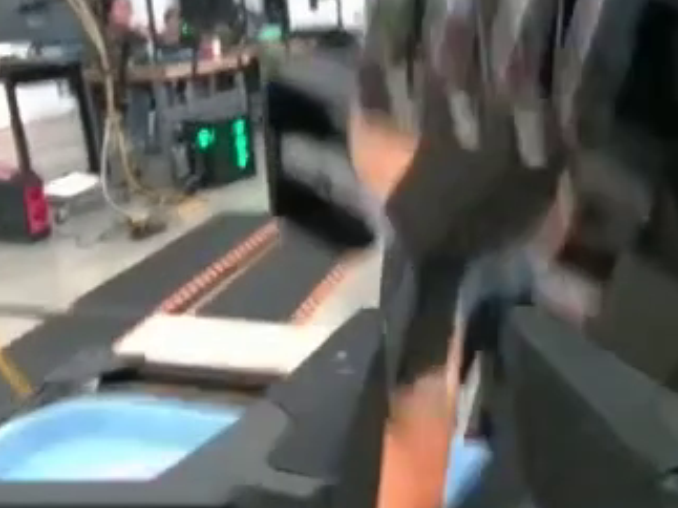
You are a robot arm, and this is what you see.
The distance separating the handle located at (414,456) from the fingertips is 2 centimeters.
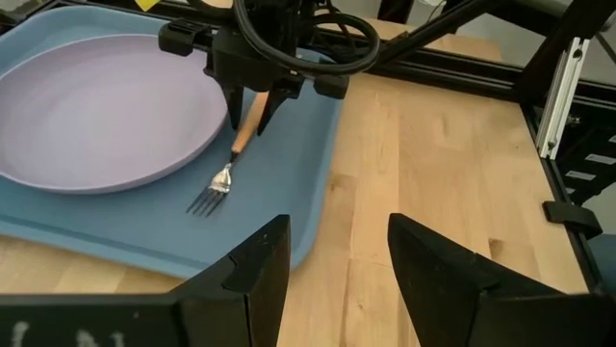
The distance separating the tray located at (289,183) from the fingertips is 22 centimeters.
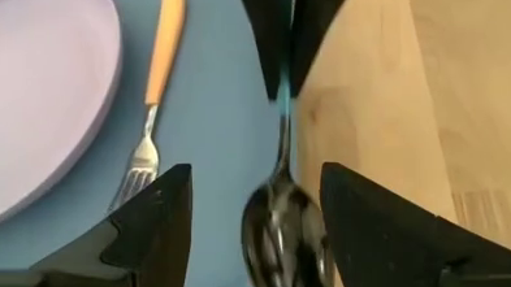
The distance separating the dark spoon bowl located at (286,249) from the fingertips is 5 centimeters.
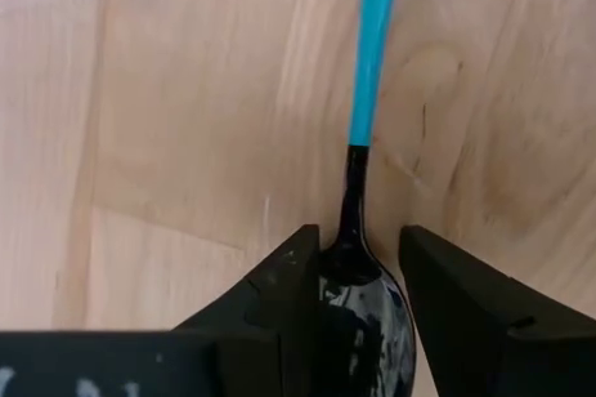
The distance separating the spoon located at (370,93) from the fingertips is 4 centimeters.
